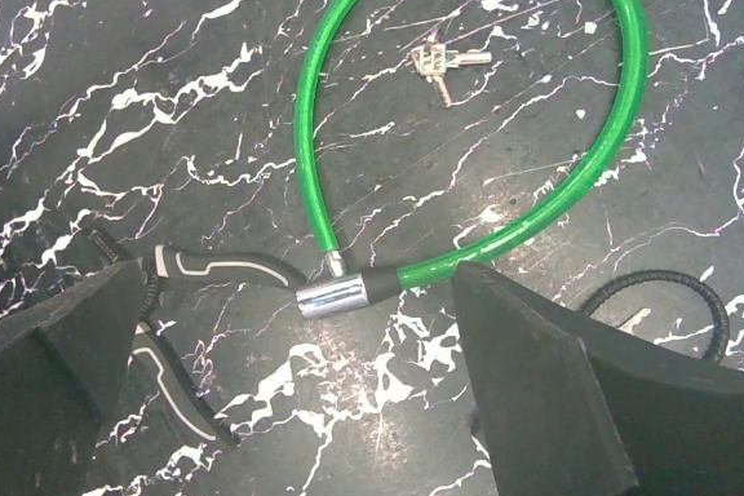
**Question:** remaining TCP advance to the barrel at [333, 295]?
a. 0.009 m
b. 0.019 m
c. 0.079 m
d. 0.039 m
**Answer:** c. 0.079 m

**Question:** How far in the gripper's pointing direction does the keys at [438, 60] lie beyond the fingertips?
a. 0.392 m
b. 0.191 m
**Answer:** b. 0.191 m

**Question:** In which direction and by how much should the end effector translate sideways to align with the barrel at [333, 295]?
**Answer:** 0.019 m right

